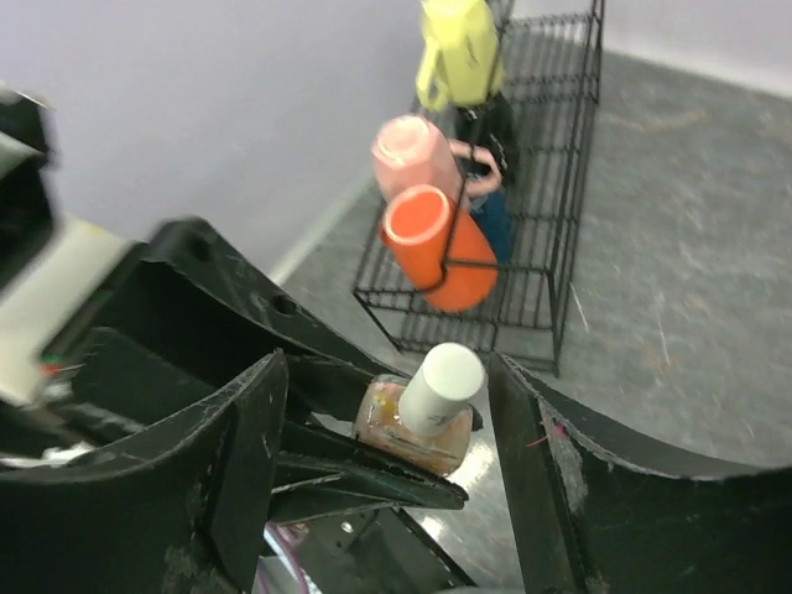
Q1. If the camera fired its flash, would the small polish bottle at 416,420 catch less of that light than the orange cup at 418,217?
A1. no

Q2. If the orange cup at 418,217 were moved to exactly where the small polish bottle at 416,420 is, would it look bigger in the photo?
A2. yes

